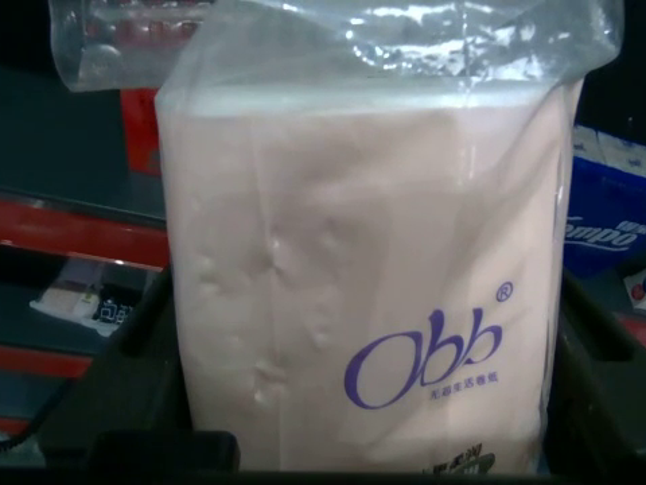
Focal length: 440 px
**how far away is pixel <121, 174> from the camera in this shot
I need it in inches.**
15.0 in

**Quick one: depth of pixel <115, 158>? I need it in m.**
0.388 m

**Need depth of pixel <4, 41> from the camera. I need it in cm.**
39.7 cm

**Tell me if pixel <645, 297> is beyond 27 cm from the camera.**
yes

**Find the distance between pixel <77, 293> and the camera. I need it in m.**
0.698 m

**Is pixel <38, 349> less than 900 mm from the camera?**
yes

